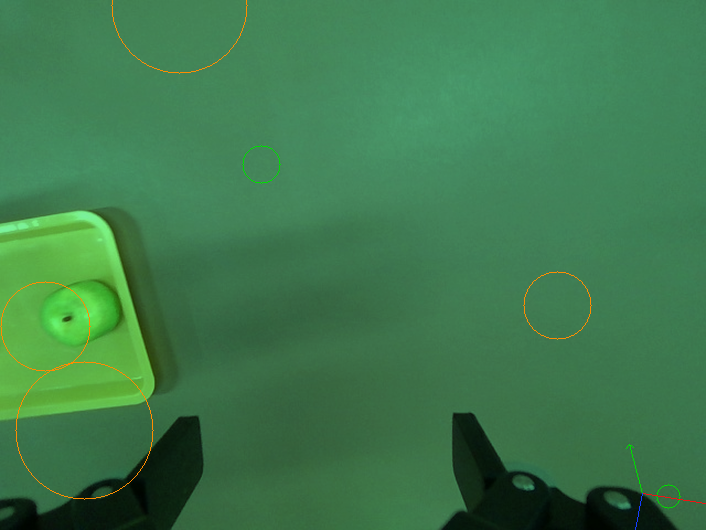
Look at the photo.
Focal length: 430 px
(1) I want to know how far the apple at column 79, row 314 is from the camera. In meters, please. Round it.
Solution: ~0.51 metres
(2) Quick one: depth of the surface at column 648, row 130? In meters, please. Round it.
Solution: ~0.47 metres
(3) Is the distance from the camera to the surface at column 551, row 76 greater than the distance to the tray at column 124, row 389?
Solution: no
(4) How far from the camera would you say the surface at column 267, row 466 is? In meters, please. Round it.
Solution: ~0.61 metres
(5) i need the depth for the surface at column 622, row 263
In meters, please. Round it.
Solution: ~0.51 metres
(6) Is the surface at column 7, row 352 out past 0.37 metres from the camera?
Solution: yes
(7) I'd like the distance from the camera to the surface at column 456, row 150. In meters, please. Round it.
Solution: ~0.49 metres
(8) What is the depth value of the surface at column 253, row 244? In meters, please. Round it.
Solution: ~0.54 metres
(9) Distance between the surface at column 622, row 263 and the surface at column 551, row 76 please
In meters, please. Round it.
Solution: ~0.23 metres
